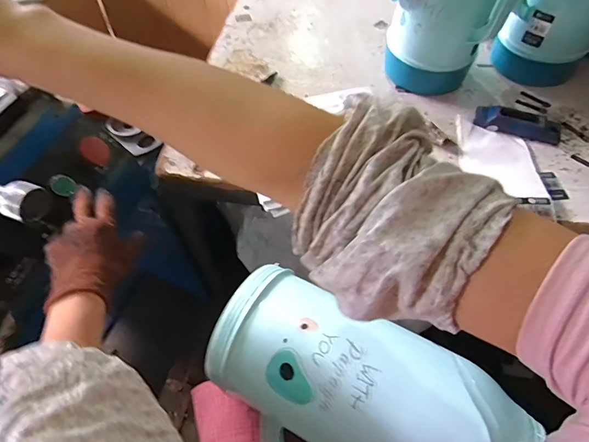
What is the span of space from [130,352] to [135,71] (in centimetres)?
107.5

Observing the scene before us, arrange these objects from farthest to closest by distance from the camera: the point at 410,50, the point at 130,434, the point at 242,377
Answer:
the point at 410,50 → the point at 242,377 → the point at 130,434

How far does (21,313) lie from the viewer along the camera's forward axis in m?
0.486

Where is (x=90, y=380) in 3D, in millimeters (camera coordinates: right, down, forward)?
(-151, 119, 289)

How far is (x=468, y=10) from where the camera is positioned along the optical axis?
59.9 cm

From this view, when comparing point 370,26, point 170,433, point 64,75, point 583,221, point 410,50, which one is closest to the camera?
point 64,75

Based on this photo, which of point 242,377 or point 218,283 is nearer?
point 242,377

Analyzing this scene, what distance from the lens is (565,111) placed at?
69.0 cm

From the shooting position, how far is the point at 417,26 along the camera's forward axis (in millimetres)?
639

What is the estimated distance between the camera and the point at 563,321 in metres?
0.178

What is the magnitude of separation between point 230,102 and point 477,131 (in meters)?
0.572

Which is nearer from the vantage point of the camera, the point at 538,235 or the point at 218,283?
the point at 538,235

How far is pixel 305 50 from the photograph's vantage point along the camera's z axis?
0.807 meters

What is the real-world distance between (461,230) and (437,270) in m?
0.024

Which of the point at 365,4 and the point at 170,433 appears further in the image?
the point at 365,4

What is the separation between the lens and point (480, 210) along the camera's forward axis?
0.198 m

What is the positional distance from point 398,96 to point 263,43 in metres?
0.311

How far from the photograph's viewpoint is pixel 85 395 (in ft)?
0.922

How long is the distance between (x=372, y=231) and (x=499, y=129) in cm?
57.2

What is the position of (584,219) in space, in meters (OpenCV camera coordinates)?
(0.410, -0.003, 0.550)

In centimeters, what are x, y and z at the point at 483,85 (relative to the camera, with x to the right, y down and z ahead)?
(35.9, -25.6, 73.7)

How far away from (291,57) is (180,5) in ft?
2.713

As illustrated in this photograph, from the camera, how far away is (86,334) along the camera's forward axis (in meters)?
0.349
